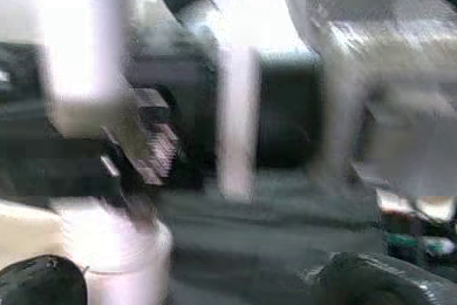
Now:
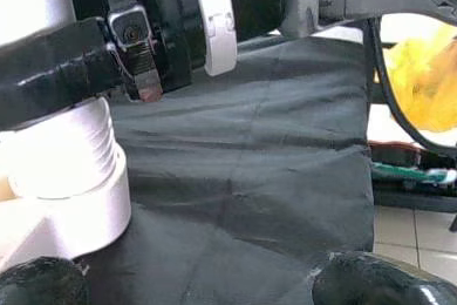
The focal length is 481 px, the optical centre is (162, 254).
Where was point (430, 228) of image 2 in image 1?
hidden
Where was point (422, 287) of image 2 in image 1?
on the gripper
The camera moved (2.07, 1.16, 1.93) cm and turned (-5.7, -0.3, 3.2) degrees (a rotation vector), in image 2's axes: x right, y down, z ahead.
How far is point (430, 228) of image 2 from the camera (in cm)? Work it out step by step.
Same point in image 1: hidden, so can't triangulate
Depth by eye ≈ 98.7 cm
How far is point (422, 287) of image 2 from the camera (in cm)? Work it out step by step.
Same point in image 1: it moves with the camera, so can't triangulate
Depth by eye ≈ 7.2 cm
